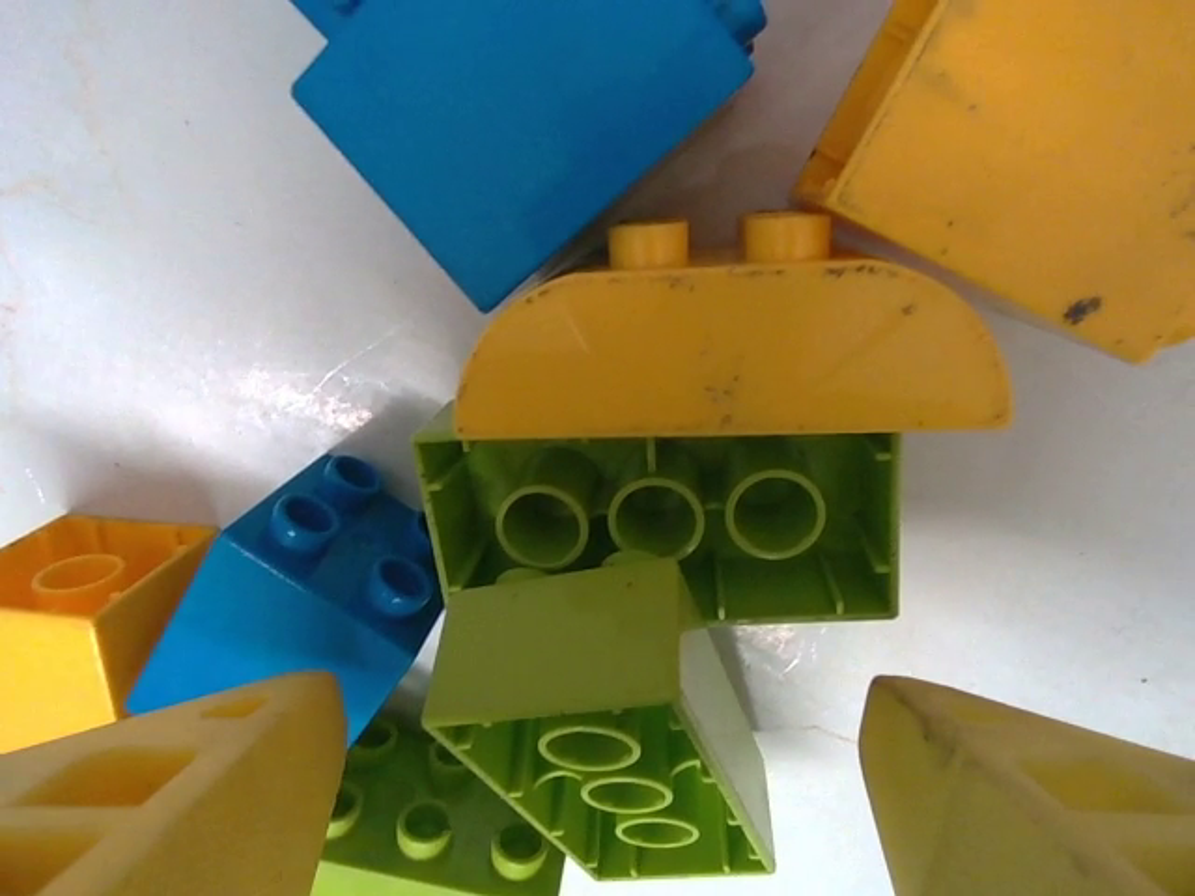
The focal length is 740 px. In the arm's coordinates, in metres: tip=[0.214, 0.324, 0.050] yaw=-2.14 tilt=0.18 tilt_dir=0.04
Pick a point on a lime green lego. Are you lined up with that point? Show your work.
Lime green lego: pixel (583, 691)
Spot straight below the gripper: (604, 710)
Error right in the picture ≈ -0.001 m
Error up in the picture ≈ 0.010 m
Picture right, in the arm's axes = (cos(yaw), sin(yaw)) = (cos(-2.14), sin(-2.14)) = (-0.539, -0.842)
Picture up, in the arm's axes = (-sin(yaw), cos(yaw)) = (0.842, -0.539)
Move = error right × picture right + error up × picture up = -0.001 × (-0.539, -0.842) + 0.010 × (0.842, -0.539) = (0.009, -0.005) m
Target = tip + move = (0.214, 0.324) + (0.009, -0.005) = (0.223, 0.319) m
Length of the move = √(0.009² + (-0.005)²) = 0.010 m
Lined up (within 0.02 m)? 0.010 < 0.02, so yes
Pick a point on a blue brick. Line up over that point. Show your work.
Blue brick: pixel (318, 579)
Spot straight below the gripper: (604, 710)
Error right in the picture ≈ -0.041 m
Error up in the picture ≈ 0.012 m
Picture right, in the arm's axes = (cos(yaw), sin(yaw)) = (cos(-2.14), sin(-2.14)) = (-0.539, -0.842)
Picture up, in the arm's axes = (-sin(yaw), cos(yaw)) = (0.842, -0.539)
Move = error right × picture right + error up × picture up = -0.041 × (-0.539, -0.842) + 0.012 × (0.842, -0.539) = (0.032, 0.028) m
Target = tip + move = (0.214, 0.324) + (0.032, 0.028) = (0.246, 0.352) m
Length of the move = √(0.032² + 0.028²) = 0.043 m
Lined up before moving (within 0.02 m)? 0.043 ≥ 0.02, so no
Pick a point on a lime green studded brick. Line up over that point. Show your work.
Lime green studded brick: pixel (777, 523)
Spot straight below the gripper: (604, 710)
Error right in the picture ≈ 0.022 m
Error up in the picture ≈ 0.020 m
Picture right, in the arm's axes = (cos(yaw), sin(yaw)) = (cos(-2.14), sin(-2.14)) = (-0.539, -0.842)
Picture up, in the arm's axes = (-sin(yaw), cos(yaw)) = (0.842, -0.539)
Move = error right × picture right + error up × picture up = 0.022 × (-0.539, -0.842) + 0.020 × (0.842, -0.539) = (0.005, -0.029) m
Target = tip + move = (0.214, 0.324) + (0.005, -0.029) = (0.219, 0.295) m
Length of the move = √(0.005² + (-0.029)²) = 0.029 m
Lined up before moving (within 0.02 m)? 0.029 ≥ 0.02, so no
